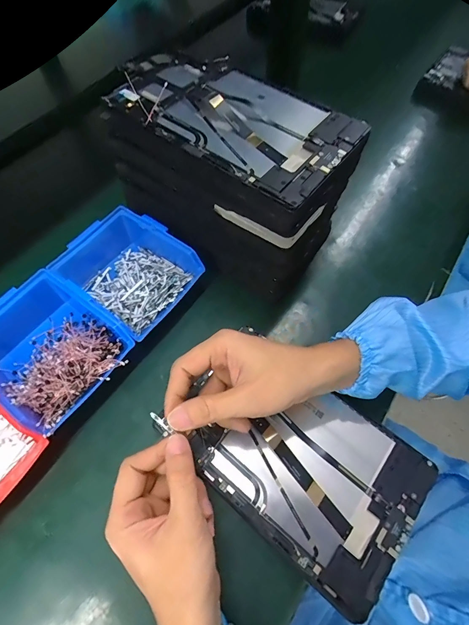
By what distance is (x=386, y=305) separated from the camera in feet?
1.043

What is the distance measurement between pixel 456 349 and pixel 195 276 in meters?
0.285

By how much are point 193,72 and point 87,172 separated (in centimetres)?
47.0

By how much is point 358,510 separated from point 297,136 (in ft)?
1.186

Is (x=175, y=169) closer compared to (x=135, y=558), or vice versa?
(x=135, y=558)

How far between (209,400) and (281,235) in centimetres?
16.4

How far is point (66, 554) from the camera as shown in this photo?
30.8 cm

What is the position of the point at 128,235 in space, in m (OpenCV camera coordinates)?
(-0.146, -0.106, 0.455)

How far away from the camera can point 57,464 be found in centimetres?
34.1

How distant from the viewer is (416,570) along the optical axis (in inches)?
11.80

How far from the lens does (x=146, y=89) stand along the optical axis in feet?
1.142

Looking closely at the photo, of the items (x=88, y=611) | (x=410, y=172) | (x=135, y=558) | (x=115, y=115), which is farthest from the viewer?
(x=410, y=172)

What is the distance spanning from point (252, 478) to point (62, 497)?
0.191 metres

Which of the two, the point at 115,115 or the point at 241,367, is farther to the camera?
the point at 115,115

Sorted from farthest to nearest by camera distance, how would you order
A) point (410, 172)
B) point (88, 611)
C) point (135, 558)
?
point (410, 172) → point (88, 611) → point (135, 558)

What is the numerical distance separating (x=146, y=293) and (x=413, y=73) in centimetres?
67.9

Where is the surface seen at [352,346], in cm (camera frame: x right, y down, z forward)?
(10.5, 3.1, 29.5)

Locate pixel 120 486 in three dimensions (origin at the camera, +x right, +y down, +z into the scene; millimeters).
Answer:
(-85, 130, 248)

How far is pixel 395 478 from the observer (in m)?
0.313

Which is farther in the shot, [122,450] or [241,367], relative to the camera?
[122,450]

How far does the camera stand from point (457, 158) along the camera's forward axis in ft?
2.046

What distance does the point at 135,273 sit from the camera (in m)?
0.428

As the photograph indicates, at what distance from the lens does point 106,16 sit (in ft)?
4.484
